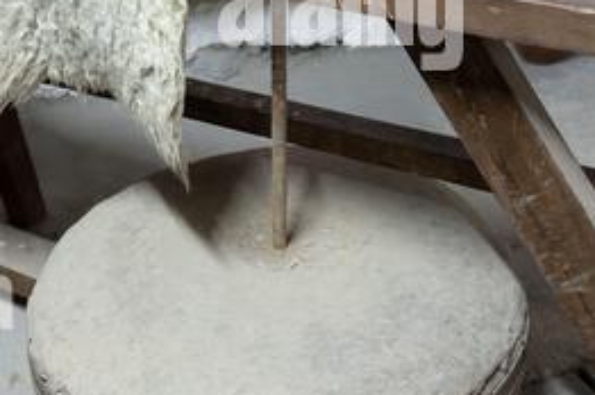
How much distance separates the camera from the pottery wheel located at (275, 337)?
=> Approximately 2.3 m.
